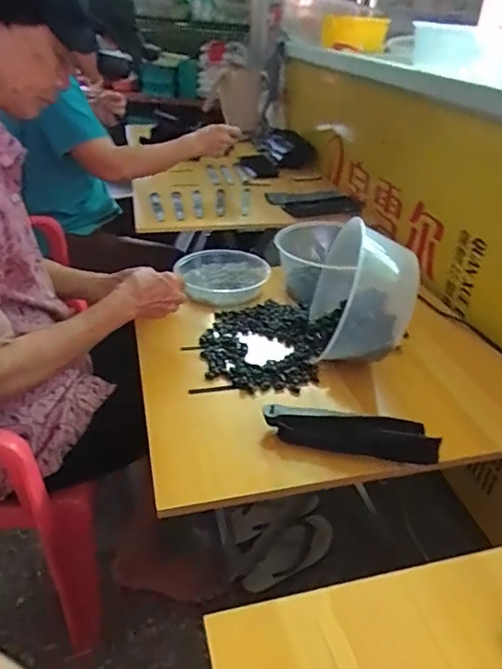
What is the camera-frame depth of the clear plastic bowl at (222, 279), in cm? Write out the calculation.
Opposite edges: (173, 271), (271, 271)
Real span across the view ≈ 19.9 cm
Span in pixels = 271 - 173 = 98 px
Focal length ≈ 520 px
Distance from the camera = focal length · real span / span in pixels = 520 · 19.9 / 98 = 105.6 cm
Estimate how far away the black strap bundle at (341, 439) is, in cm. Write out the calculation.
Opposite edges: (264, 420), (439, 447)
Real span across the view ≈ 22.4 cm
Span in pixels = √((439 - 264)² + (447 - 420)²) = 177 px
Distance from the camera = focal length · real span / span in pixels = 520 · 22.4 / 177 = 65.8 cm
